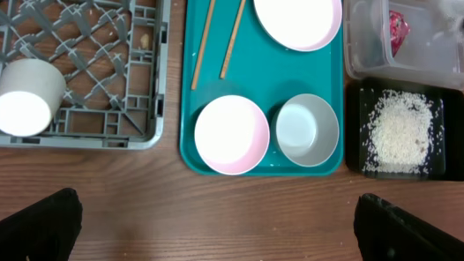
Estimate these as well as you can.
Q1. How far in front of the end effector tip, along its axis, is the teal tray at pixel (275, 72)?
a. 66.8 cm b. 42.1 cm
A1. b

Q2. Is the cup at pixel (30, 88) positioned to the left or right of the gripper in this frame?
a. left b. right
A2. a

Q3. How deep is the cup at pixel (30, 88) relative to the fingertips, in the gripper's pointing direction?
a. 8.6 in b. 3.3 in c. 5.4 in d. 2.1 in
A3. a

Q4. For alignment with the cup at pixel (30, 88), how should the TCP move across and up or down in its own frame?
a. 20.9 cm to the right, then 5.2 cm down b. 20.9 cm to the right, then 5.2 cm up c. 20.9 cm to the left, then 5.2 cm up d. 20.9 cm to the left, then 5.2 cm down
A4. d

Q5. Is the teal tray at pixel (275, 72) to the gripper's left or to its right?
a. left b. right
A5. b

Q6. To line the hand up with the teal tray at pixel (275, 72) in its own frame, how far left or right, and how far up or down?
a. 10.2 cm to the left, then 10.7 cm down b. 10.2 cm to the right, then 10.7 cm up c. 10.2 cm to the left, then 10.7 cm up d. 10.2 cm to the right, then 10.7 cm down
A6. d

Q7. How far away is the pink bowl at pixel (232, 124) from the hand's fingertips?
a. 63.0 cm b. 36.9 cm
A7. b

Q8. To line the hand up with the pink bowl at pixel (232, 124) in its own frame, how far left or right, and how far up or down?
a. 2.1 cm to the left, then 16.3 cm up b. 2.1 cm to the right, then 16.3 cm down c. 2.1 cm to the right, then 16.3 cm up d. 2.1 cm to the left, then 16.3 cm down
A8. b

